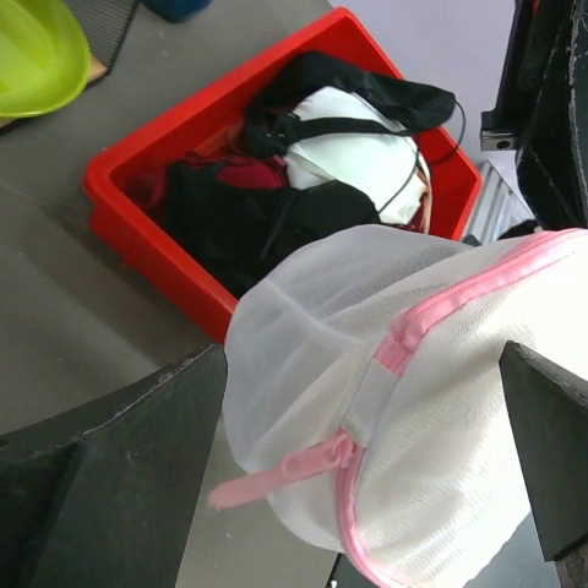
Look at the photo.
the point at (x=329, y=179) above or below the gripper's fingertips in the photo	above
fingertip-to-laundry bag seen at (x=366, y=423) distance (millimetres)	20
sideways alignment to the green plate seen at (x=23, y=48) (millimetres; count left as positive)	+264
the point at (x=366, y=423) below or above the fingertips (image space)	below
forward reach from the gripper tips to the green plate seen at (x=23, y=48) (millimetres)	301
